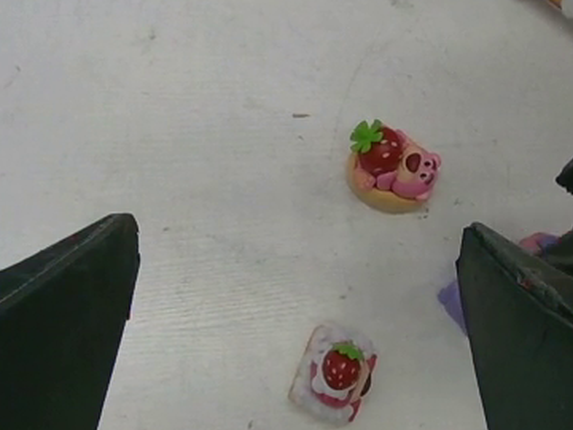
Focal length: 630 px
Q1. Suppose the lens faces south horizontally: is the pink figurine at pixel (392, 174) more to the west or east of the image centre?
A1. west

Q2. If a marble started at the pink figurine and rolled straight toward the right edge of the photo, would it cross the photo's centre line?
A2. no

